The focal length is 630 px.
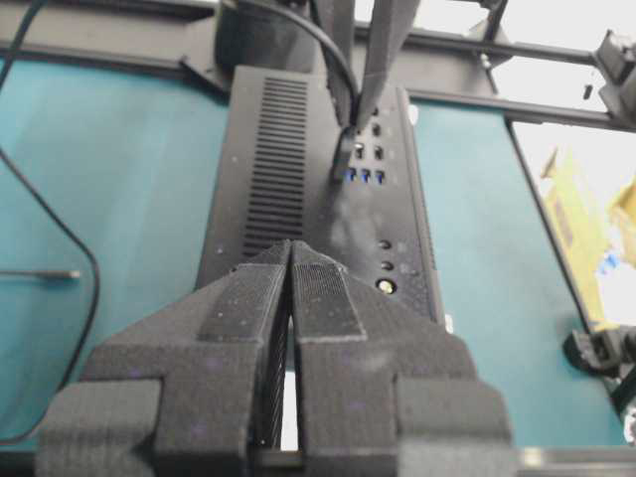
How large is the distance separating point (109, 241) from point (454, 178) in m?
0.384

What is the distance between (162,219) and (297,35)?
0.289m

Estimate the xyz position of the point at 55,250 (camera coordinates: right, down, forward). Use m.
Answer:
(-0.222, 0.014, 0.558)

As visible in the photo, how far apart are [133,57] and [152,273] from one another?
0.353 metres

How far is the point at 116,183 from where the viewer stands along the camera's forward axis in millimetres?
631

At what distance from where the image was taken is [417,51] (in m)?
0.931

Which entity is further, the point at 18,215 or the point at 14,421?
the point at 18,215

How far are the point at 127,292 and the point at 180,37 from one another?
448mm

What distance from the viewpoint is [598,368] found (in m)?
0.541

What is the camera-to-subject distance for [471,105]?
83.4 centimetres

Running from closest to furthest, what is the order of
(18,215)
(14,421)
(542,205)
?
(14,421)
(18,215)
(542,205)

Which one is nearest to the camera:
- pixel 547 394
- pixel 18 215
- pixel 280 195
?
pixel 280 195

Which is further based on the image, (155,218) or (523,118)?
(523,118)

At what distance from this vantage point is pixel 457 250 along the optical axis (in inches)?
25.03

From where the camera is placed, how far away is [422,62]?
35.81 inches

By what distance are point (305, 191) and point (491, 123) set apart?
53.0cm

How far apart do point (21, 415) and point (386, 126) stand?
324 mm

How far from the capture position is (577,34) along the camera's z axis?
3.455ft

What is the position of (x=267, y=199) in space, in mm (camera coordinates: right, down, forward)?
(-21, -19, 349)

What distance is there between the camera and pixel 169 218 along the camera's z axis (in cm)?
60.6

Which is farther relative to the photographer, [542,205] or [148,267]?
[542,205]

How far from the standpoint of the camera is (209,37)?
827 mm

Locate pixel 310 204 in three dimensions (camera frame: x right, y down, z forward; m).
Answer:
(0.002, -0.017, 0.351)
